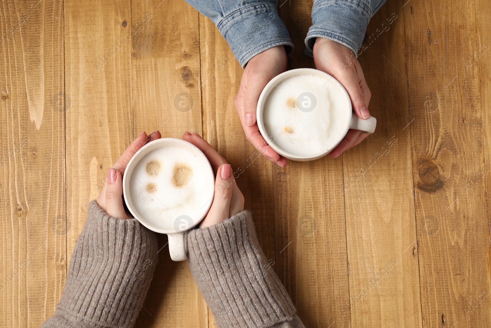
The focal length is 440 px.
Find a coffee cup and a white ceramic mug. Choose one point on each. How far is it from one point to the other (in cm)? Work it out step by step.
Coffee cup: at (169, 190), depth ≈ 51.5 cm
White ceramic mug: at (179, 226), depth ≈ 51.4 cm
Gap in the image plane ≈ 4.4 cm
Depth gap = 51.5 - 51.4 = 0.1 cm
Distance = √(gap in the image plane² + depth gap²) = √(4.4² + 0.1²) = 4.4 cm
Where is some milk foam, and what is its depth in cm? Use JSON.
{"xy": [306, 123], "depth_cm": 49.9}
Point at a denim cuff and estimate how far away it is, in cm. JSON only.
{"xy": [255, 31], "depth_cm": 55.4}
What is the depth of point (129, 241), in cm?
54.2
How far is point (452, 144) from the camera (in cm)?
60.8
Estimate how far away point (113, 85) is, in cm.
60.6
